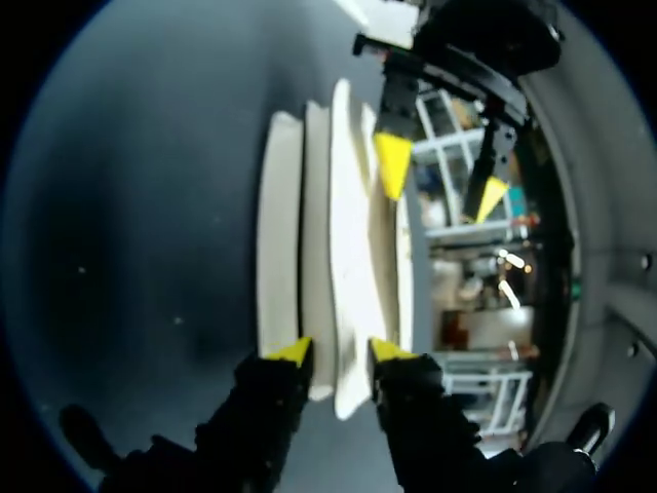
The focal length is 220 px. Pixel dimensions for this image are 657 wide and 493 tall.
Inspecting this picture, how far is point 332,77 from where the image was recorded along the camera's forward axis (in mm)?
226

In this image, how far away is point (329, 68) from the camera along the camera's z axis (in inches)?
8.83

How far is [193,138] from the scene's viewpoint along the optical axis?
9.1 cm

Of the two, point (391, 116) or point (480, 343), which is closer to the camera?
point (391, 116)

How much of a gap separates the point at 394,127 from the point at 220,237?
114 millimetres

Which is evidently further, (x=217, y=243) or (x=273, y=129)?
(x=273, y=129)

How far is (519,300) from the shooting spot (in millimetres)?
3000

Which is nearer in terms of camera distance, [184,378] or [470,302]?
[184,378]

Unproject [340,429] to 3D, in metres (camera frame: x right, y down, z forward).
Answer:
(0.002, 0.176, 0.169)

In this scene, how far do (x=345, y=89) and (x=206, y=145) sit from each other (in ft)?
0.313

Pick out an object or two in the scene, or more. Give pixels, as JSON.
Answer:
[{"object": "bag", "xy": [344, 236]}]

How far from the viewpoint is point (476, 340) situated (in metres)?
3.479

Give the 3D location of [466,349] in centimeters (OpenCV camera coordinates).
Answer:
(207.9, 153.1, 287.5)

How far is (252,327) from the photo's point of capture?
0.117 meters

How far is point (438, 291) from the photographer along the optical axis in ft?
13.194

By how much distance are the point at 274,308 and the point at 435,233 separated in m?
2.667

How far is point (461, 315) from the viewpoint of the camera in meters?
3.790
